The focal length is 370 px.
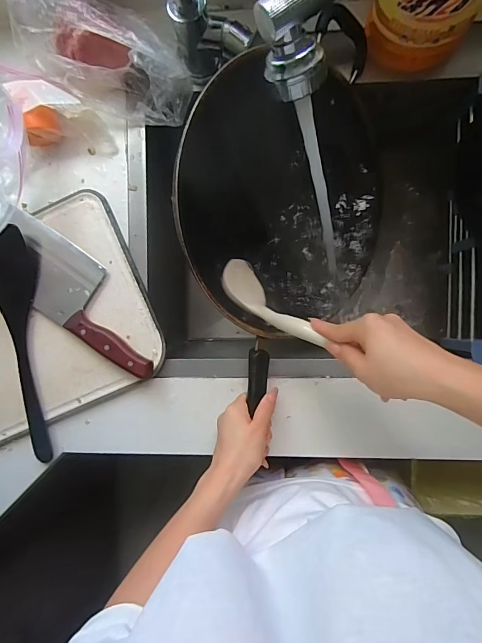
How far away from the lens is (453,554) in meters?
0.26

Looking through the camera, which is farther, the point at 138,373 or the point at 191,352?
the point at 191,352

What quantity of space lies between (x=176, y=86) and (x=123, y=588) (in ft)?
1.78

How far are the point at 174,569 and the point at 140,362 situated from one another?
23.2cm

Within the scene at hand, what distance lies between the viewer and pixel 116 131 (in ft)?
1.61

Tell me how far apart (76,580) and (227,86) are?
0.97m

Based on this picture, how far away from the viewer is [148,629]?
0.866 feet

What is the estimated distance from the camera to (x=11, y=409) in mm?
497

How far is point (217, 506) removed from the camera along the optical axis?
0.38 m

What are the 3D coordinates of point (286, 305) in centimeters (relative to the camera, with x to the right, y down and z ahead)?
(6.6, -2.3, 53.4)

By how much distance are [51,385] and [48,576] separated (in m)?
0.50

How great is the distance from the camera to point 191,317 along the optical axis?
0.68m

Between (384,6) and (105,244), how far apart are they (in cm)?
42.3

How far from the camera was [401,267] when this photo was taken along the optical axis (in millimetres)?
662

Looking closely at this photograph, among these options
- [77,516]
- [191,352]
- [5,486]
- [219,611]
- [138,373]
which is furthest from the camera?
[77,516]

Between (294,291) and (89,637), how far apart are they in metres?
0.44

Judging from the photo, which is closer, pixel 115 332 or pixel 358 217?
pixel 115 332

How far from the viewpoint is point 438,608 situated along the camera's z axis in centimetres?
22.1

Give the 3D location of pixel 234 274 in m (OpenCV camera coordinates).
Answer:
(-0.007, -0.060, 0.471)

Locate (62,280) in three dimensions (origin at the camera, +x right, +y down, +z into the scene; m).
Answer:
(-0.234, -0.053, 0.487)

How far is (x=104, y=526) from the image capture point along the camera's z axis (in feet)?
2.86

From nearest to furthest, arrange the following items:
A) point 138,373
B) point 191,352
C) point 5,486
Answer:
point 138,373, point 5,486, point 191,352

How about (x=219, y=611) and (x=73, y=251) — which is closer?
(x=219, y=611)
